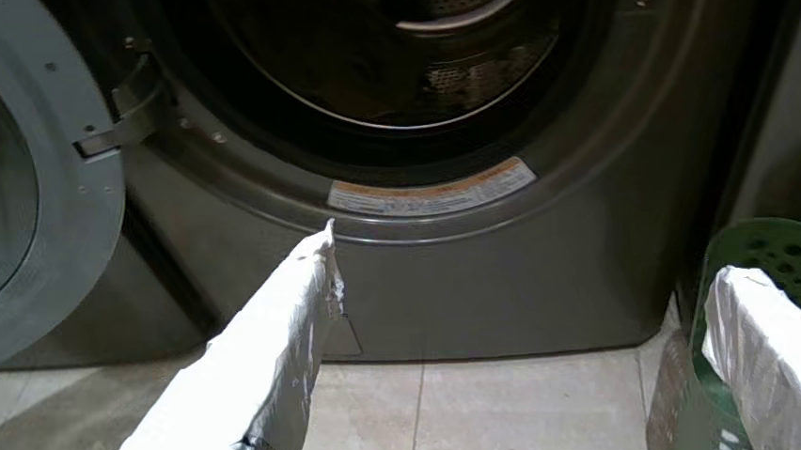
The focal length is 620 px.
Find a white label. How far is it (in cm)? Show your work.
Location: (474, 191)
Endpoints: (330, 205), (537, 177)
Apparent span = √((537 - 330)² + (205 - 177)²) = 209 px
True span ≈ 24.8 cm
Distance = focal length × true span / apparent span = 620 × 24.8 / 209 = 73.6 cm
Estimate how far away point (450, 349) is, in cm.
94.7
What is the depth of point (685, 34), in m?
0.547
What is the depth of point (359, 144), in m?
0.735
